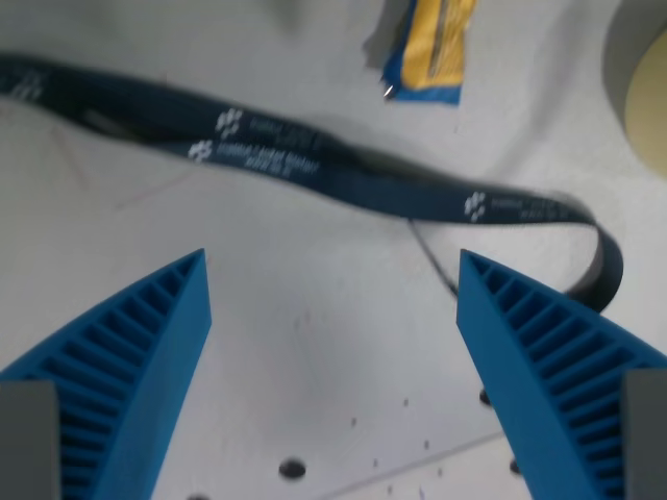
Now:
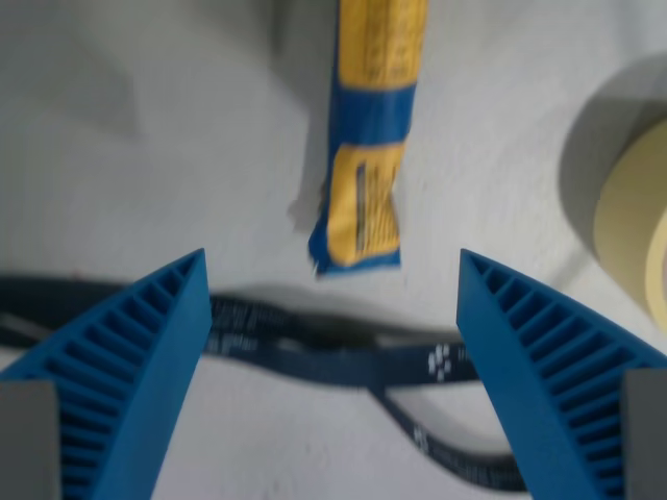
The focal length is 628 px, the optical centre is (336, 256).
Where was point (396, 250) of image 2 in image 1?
[458, 87]
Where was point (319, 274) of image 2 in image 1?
[388, 99]
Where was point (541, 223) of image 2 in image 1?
[582, 90]
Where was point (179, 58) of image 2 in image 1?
out of view
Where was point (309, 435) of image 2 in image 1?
[344, 269]
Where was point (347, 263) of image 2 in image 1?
[417, 87]
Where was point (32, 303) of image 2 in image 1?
[119, 102]
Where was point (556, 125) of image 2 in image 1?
out of view
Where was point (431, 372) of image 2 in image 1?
[467, 213]
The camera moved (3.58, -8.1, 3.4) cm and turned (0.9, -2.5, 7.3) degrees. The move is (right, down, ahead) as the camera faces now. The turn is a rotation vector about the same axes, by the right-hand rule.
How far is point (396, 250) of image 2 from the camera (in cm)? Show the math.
Match in image 1: (458, 87)
Lens distortion: small
Corrected for the turn = (458, 87) rotated by (-0.9, 2.5, -7.3) degrees = (464, 80)
Shift in y = 80 − 250 = -170 px
Pixels from centre = 80 − 256 = -176 px
Depth = (focal length × move down − pixels from centre × move ahead) ÷ shift = (628 × (-8.1) − (-176) × 3.4) ÷ (-170) = (-5086.8 − (-598.4)) ÷ (-170) = -4488.4 ÷ (-170) = 26.4 cm
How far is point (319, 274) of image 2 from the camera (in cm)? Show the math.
Match in image 1: (388, 99)
Lens distortion: small
Corrected for the turn = (388, 99) rotated by (-0.9, 2.5, -7.3) degrees = (396, 102)
Shift in y = 102 − 274 = -172 px
Pixels from centre = 102 − 256 = -154 px
Depth = (focal length × move down − pixels from centre × move ahead) ÷ shift = (628 × (-8.1) − (-154) × 3.4) ÷ (-172) = (-5086.8 − (-523.6)) ÷ (-172) = -4563.2 ÷ (-172) = 26.5 cm
